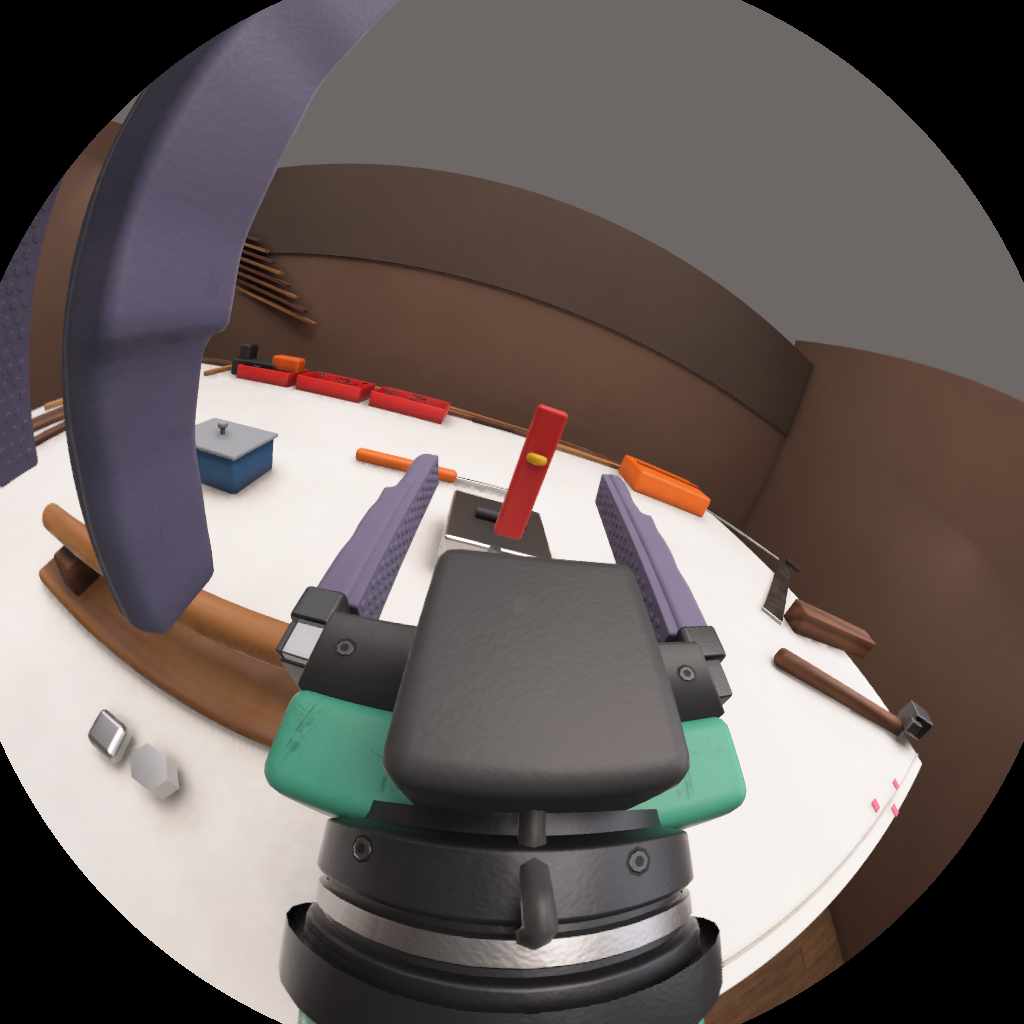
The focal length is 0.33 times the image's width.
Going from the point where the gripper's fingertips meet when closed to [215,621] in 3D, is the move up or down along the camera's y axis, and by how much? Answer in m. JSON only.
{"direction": "down", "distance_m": 0.075}

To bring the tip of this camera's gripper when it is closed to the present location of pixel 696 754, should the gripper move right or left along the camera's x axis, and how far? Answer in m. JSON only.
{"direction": "right", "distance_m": 0.028}

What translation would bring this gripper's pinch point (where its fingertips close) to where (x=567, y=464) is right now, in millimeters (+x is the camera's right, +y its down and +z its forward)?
(156, -120, 790)

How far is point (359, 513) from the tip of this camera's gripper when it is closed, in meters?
0.302

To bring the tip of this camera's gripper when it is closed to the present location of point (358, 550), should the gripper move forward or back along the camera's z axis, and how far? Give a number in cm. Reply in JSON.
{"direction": "back", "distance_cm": 7.4}

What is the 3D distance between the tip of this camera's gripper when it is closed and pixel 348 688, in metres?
0.133

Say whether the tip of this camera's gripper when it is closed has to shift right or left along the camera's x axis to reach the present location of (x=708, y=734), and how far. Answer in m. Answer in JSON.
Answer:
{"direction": "right", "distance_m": 0.031}

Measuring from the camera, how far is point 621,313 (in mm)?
1129

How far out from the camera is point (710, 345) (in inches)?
46.61

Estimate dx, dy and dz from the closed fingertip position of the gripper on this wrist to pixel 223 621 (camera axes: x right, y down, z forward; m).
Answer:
(-0.157, 0.075, -0.041)

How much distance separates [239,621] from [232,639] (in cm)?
1.1

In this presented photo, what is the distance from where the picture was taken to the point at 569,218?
94.2cm

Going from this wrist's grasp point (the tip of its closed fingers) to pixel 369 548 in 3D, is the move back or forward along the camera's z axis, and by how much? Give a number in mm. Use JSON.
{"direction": "back", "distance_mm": 72}

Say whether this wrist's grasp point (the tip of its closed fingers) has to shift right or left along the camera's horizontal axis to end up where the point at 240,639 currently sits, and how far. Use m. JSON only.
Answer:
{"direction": "left", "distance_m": 0.145}

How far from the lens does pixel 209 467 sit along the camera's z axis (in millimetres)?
302

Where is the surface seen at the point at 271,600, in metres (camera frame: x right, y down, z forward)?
(-0.206, 0.076, 0.232)

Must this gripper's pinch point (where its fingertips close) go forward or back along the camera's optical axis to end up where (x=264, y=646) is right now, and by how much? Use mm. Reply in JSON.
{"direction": "back", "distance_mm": 37}

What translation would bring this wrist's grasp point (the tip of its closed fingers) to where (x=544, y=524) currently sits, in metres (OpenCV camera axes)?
(0.049, 0.037, 0.380)

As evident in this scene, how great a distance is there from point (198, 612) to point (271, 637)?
0.167ft
